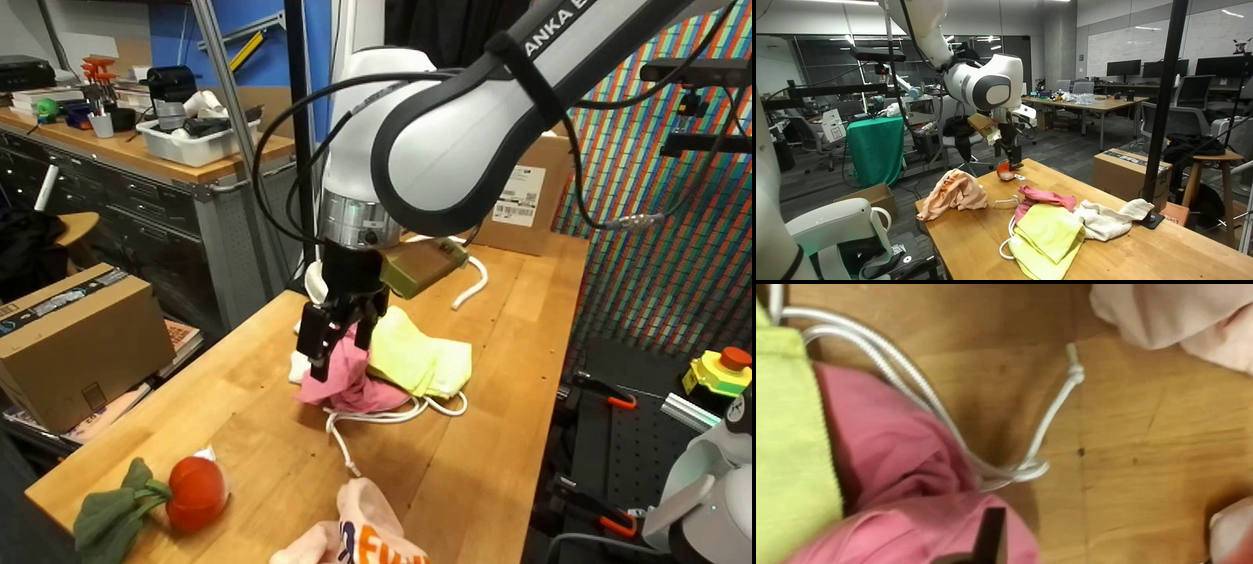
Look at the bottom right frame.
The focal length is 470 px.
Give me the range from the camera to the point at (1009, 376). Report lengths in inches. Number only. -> 12.2
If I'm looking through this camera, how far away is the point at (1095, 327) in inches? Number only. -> 12.2
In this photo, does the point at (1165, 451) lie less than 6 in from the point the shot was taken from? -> Nope
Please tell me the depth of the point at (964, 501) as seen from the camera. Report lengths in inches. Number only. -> 9.3
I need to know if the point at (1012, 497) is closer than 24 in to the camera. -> Yep
